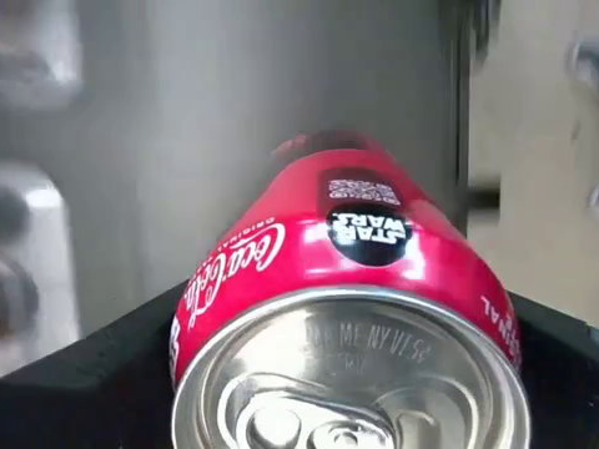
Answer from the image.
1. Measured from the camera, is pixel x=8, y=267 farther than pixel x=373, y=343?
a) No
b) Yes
b
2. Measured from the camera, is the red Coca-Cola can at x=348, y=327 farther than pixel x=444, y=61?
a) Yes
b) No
b
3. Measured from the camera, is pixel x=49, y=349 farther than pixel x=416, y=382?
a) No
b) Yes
b
